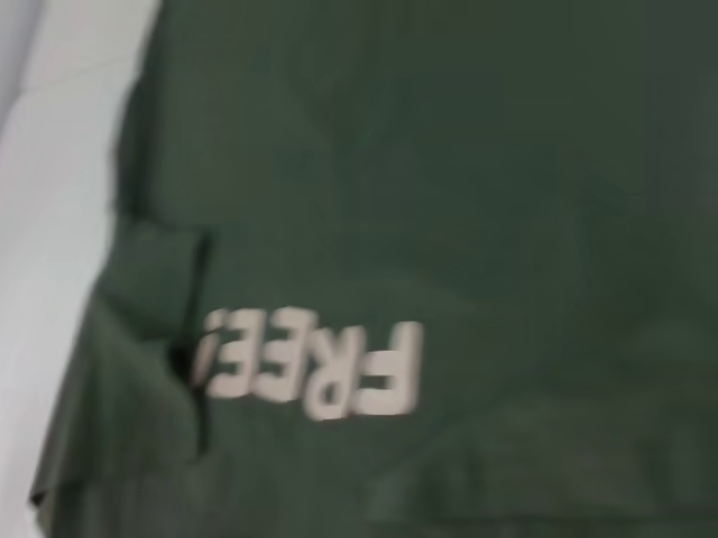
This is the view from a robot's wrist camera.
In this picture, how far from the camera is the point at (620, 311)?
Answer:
27.6 cm
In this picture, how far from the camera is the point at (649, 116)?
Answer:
29.1 cm
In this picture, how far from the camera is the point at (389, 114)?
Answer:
39.1 cm
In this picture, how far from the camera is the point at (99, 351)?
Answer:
50.3 cm
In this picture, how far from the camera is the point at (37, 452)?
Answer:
56.3 cm
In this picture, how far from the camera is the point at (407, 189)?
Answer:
36.7 cm
